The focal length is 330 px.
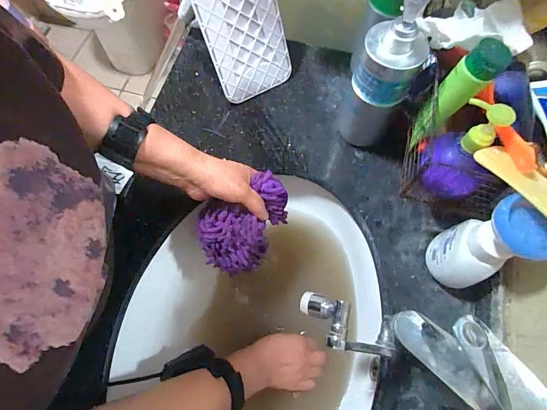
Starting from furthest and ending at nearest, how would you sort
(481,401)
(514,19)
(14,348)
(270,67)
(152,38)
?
(152,38) → (270,67) → (514,19) → (481,401) → (14,348)

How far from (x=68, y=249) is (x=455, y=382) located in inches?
13.81

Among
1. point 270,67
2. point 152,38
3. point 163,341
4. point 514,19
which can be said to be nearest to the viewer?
point 514,19

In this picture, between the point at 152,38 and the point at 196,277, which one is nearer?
the point at 196,277

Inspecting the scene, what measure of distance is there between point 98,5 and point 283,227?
1.131 metres

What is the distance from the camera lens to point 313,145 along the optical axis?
0.543 meters

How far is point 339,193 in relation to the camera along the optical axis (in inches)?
20.43

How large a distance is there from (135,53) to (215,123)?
1.099 m

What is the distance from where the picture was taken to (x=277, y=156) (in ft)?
1.755

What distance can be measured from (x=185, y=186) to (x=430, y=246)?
0.340 meters

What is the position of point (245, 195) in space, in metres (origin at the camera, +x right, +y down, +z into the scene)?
(-0.035, -0.012, 0.420)

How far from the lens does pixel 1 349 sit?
0.633 ft

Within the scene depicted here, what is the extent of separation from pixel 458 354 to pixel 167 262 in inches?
15.83

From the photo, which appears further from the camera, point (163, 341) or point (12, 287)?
point (163, 341)

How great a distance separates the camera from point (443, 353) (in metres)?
0.316

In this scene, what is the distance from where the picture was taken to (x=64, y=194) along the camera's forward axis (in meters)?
0.239

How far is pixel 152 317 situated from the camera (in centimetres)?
50.3

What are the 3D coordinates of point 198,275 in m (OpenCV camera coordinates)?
(-0.123, 0.116, 0.546)

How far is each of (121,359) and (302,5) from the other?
1.350 m

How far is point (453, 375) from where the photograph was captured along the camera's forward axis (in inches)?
12.16

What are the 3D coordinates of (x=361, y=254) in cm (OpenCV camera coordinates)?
(15.0, 8.5, 56.3)

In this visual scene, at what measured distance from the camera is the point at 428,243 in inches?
18.88

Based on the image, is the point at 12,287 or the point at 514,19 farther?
the point at 514,19
